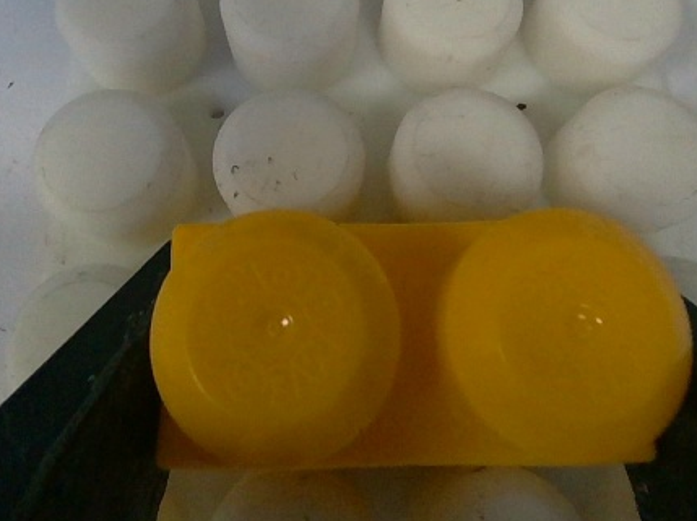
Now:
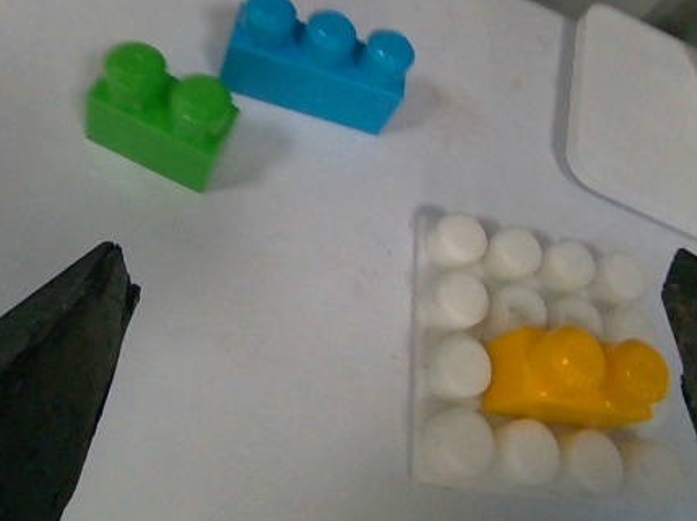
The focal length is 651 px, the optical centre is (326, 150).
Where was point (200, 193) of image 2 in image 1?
out of view
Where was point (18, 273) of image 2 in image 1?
out of view
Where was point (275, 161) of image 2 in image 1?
out of view
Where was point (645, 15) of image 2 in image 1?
out of view
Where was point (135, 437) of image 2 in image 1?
out of view
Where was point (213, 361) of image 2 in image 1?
out of view
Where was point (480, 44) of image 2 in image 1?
out of view
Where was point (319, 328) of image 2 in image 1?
out of view
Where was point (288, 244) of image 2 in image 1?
out of view
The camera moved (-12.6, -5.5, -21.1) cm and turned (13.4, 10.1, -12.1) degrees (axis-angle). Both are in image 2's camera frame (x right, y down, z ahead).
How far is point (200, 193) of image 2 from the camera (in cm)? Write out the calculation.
Match in image 1: out of view, so can't triangulate
Estimated depth ≈ 31.8 cm
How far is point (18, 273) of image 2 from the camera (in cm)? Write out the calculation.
Match in image 1: out of view, so can't triangulate
Estimated depth ≈ 27.6 cm
